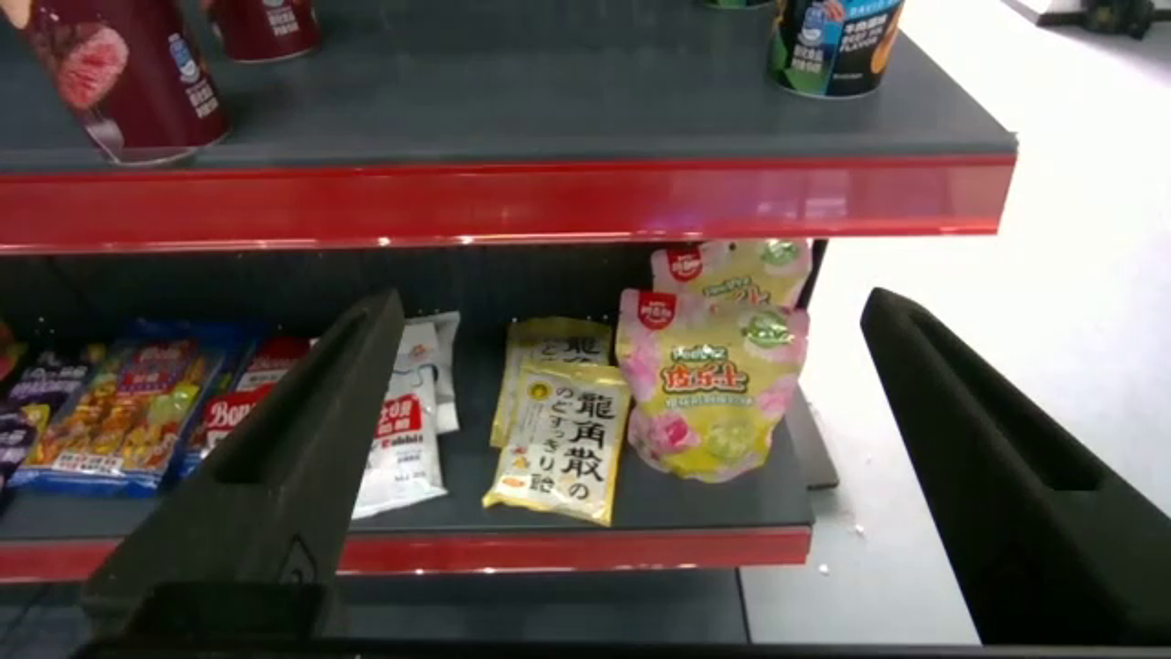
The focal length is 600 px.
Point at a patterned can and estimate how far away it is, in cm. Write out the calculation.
Pixel: (833, 43)
Edges: (774, 49), (890, 49)
Apparent size = 890 - 774 = 116 px
Physical size ≈ 6.1 cm
Depth = focal length × physical size / apparent size = 600 × 6.1 / 116 = 31.6 cm
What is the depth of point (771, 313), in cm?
54.3
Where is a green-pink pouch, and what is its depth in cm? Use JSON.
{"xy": [719, 367], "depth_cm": 56.0}
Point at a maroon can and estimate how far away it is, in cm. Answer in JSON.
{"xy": [119, 74], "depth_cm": 27.7}
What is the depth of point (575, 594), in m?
0.971
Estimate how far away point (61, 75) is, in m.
0.271
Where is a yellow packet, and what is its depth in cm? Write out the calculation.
Pixel: (562, 440)
Edges: (512, 430), (620, 448)
Apparent size = √((620 - 512)² + (448 - 430)²) = 109 px
Physical size ≈ 11.9 cm
Depth = focal length × physical size / apparent size = 600 × 11.9 / 109 = 65.5 cm
